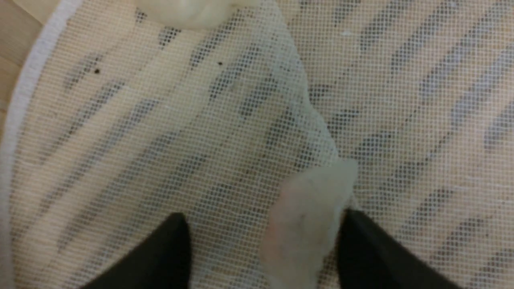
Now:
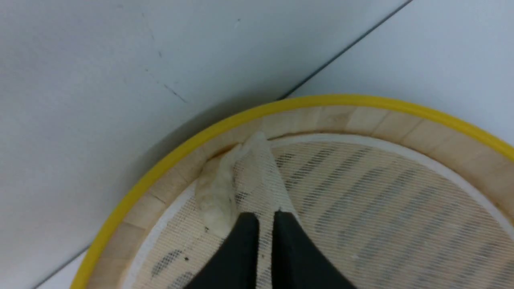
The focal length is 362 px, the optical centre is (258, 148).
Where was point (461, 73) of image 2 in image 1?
out of view
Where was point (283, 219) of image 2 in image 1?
on the gripper
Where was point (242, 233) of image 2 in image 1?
on the gripper
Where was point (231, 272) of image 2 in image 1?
on the gripper
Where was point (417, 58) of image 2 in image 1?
out of view
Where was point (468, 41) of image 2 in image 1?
out of view
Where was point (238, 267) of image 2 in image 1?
on the gripper
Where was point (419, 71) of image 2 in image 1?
out of view
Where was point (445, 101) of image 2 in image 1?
out of view
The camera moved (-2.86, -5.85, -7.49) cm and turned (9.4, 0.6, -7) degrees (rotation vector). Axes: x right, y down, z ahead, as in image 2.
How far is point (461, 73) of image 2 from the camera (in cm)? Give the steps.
Match in image 1: out of view, so can't triangulate
Estimated depth ≈ 26.8 cm
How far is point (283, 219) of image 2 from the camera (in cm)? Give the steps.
Match in image 1: it moves with the camera, so can't triangulate
Estimated depth ≈ 10.7 cm
